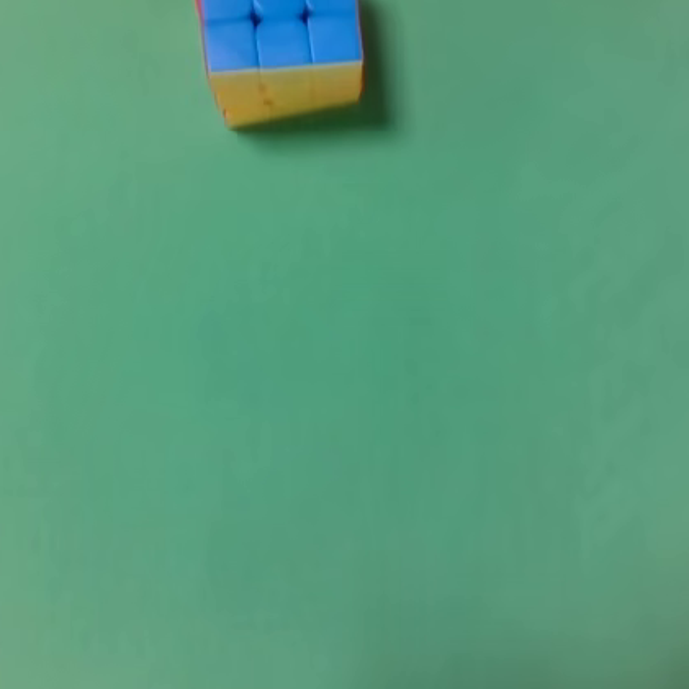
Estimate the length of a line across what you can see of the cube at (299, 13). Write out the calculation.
True size: about 5.6 cm
Edge pixels: (202, 26), (358, 6)
Size in pixels = sqrt((358 - 202)^2 + (26 - 6)^2) = 157 px
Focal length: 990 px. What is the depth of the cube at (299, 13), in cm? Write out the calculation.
Depth = focal length * true size / size in pixels = 990 * 5.6 / 157 = 35.3 cm
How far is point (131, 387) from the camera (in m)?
0.39
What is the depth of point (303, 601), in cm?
38.7
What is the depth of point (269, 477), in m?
0.39
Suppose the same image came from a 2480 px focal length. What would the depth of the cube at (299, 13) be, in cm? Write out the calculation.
Depth = focal length * true size / size in pixels = 2480 * 5.6 / 157 = 88.5 cm
